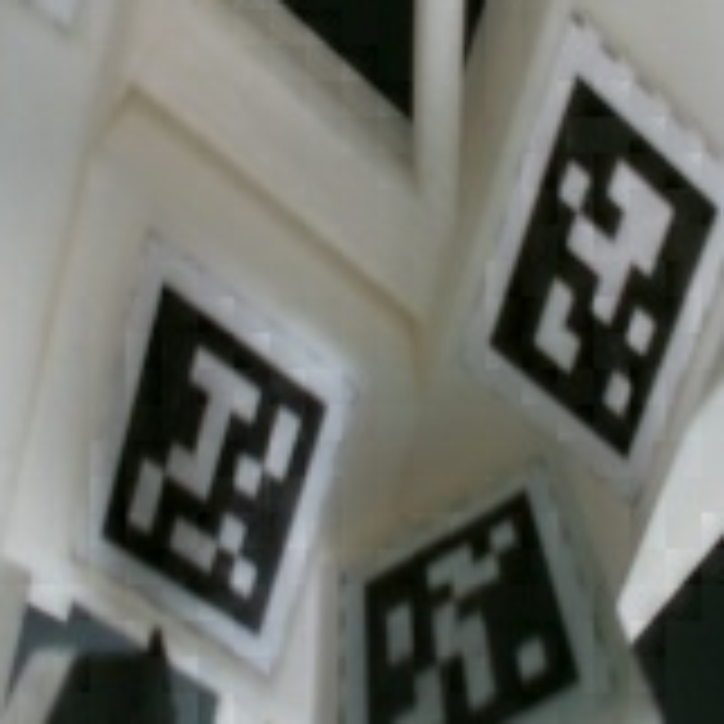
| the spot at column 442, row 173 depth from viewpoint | 0.086 m |
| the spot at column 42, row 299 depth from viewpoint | 0.083 m |
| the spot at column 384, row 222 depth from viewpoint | 0.087 m |
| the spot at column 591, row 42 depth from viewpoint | 0.075 m |
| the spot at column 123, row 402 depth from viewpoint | 0.087 m |
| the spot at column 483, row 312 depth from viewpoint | 0.082 m |
